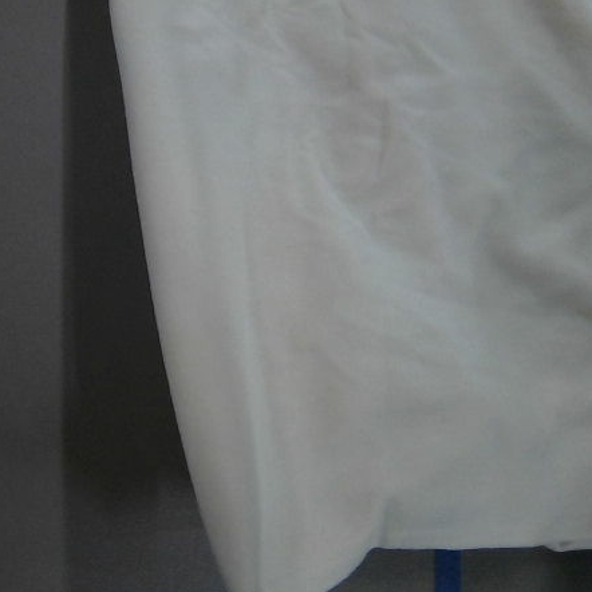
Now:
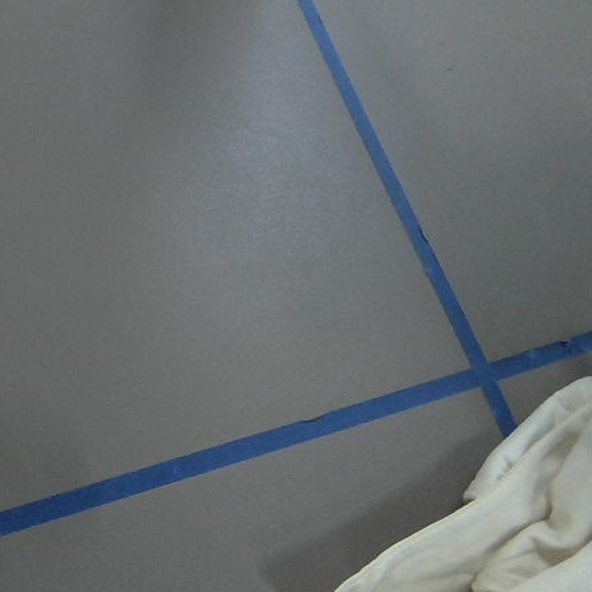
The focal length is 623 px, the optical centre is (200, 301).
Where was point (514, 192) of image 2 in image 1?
out of view
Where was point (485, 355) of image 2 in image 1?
out of view
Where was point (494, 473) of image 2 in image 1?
out of view
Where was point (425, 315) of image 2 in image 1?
out of view
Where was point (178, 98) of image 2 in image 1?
out of view
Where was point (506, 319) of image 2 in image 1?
out of view
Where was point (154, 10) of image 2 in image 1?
out of view
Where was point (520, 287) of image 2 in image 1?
out of view
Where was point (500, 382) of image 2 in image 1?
out of view
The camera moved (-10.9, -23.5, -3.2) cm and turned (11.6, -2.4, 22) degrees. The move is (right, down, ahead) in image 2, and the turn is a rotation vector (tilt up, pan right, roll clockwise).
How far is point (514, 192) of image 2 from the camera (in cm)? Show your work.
Match in image 1: out of view, so can't triangulate
Depth ≈ 36.5 cm
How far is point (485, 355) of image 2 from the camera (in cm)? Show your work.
Match in image 1: out of view, so can't triangulate
Depth ≈ 32.6 cm
